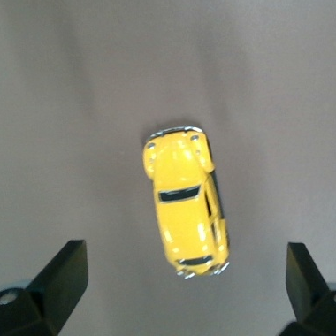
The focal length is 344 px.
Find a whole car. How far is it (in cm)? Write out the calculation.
Pixel: (186, 201)
Edge pixels: (155, 210), (217, 195)
Size in the image = √((217 - 155)² + (210 - 195)²) = 64 px
True size ≈ 4.4 cm
Depth = focal length · true size / size in the image = 344 · 4.4 / 64 = 23.7 cm
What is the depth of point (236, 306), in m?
0.267
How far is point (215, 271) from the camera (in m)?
0.249
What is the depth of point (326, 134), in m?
0.244
